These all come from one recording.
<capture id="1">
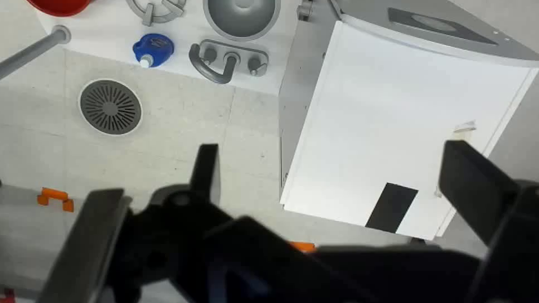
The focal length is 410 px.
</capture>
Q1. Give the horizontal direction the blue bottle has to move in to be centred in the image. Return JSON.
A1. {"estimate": "right"}

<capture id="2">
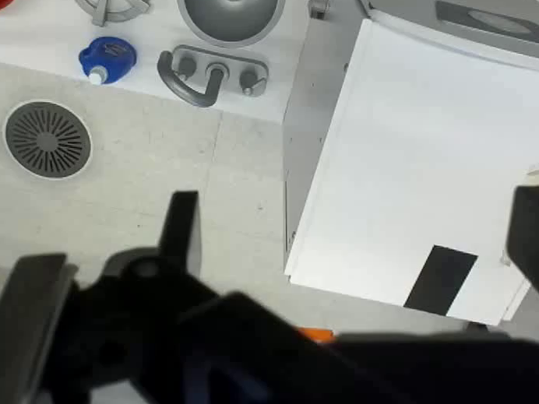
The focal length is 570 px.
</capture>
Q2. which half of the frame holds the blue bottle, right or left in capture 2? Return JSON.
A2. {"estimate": "left"}

